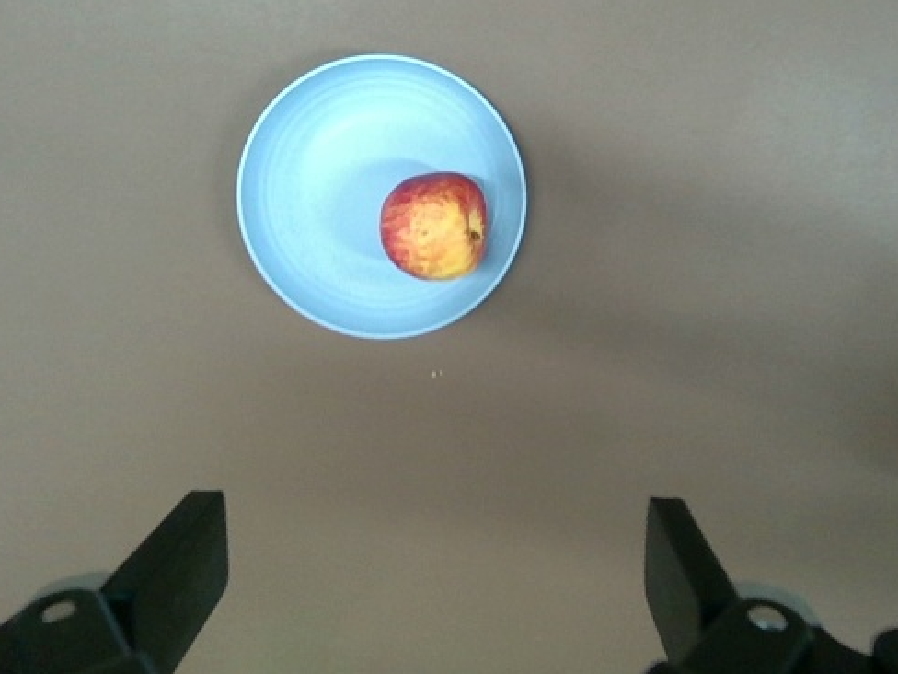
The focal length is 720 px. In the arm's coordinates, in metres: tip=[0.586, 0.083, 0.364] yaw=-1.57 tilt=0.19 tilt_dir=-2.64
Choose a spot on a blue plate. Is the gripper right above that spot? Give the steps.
Blue plate: pixel (359, 124)
Where the gripper would land: (422, 250)
Error right in the picture ≈ -0.040 m
Error up in the picture ≈ 0.077 m
Picture right, in the arm's axes = (cos(yaw), sin(yaw)) = (cos(-1.57), sin(-1.57)) = (0.001, -1.000)
Picture up, in the arm's axes = (-sin(yaw), cos(yaw)) = (1.000, 0.001)
Move = error right × picture right + error up × picture up = -0.040 × (0.001, -1.000) + 0.077 × (1.000, 0.001) = (0.077, 0.040) m
Target = tip + move = (0.586, 0.083) + (0.077, 0.040) = (0.663, 0.123) m
Distance to move = √(0.077² + 0.040²) = 0.087 m
Lined up (within 0.02 m)? 0.087 ≥ 0.02, so no
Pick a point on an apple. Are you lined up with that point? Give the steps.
Apple: pixel (433, 223)
Where the gripper would land: (422, 250)
Error right in the picture ≈ 0.008 m
Error up in the picture ≈ 0.017 m
Picture right, in the arm's axes = (cos(yaw), sin(yaw)) = (cos(-1.57), sin(-1.57)) = (0.001, -1.000)
Picture up, in the arm's axes = (-sin(yaw), cos(yaw)) = (1.000, 0.001)
Move = error right × picture right + error up × picture up = 0.008 × (0.001, -1.000) + 0.017 × (1.000, 0.001) = (0.017, -0.008) m
Target = tip + move = (0.586, 0.083) + (0.017, -0.008) = (0.603, 0.075) m
Distance to move = √(0.017² + (-0.008)²) = 0.019 m
Lined up (within 0.02 m)? 0.019 < 0.02, so yes
